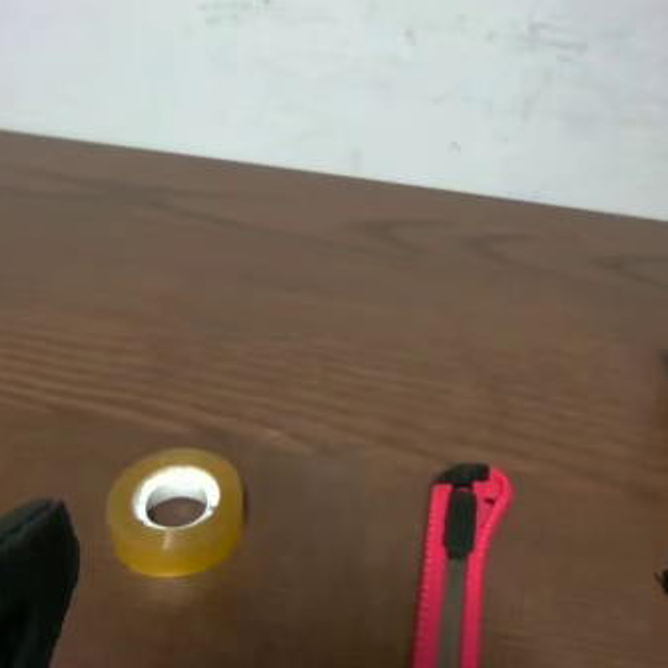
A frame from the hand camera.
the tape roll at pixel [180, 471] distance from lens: 29 centimeters
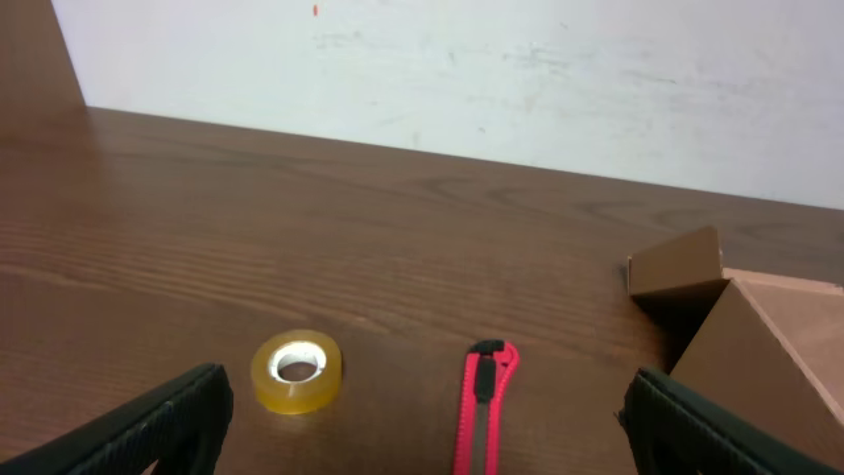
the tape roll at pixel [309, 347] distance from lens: 29 centimeters
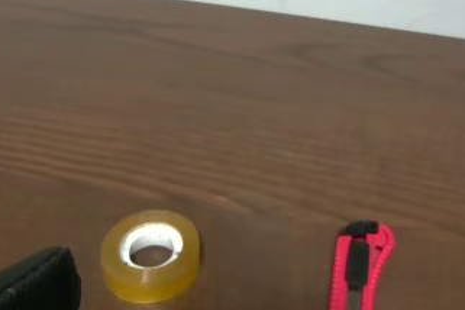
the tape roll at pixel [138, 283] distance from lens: 26 centimeters
